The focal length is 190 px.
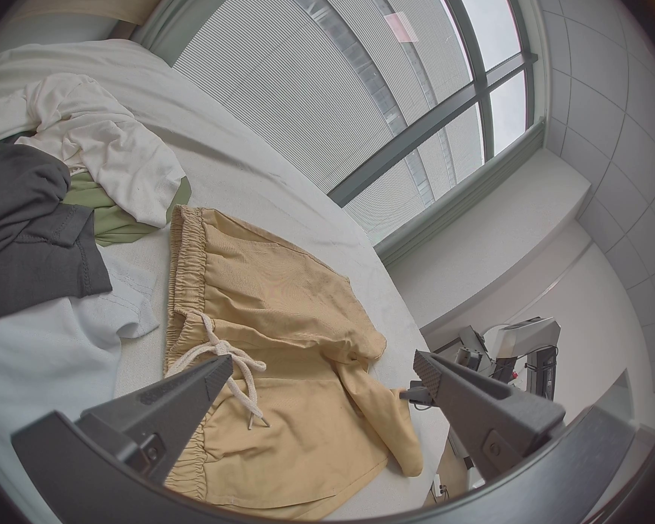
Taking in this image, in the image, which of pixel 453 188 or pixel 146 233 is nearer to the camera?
pixel 146 233

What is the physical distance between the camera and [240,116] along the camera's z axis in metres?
0.842

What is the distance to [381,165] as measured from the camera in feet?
4.238

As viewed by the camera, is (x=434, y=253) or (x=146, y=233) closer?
(x=146, y=233)

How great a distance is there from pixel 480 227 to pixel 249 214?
2.237 m

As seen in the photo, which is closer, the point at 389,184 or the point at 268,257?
the point at 268,257

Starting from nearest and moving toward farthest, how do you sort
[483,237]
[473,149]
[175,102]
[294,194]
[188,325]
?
[188,325], [175,102], [294,194], [473,149], [483,237]

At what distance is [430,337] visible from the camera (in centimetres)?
215.9

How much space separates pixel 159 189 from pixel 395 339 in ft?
2.331

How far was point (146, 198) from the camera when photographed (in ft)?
0.537

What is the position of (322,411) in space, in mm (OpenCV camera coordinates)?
(-4, 202, 224)

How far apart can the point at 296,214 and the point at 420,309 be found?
1.782m

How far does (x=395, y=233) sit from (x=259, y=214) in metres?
1.668

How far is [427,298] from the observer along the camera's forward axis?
1855mm

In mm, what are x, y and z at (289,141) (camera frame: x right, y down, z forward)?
(-229, -740, 1063)

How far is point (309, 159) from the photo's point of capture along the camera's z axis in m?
1.206

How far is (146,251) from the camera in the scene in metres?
0.157

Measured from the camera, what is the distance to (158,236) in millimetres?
179

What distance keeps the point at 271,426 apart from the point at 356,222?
5.283 feet

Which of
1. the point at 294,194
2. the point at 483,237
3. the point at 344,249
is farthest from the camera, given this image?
the point at 483,237

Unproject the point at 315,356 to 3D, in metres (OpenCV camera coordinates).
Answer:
(-0.017, 0.143, 0.277)

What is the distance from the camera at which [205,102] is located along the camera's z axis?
0.521 meters

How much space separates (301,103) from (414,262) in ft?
5.897
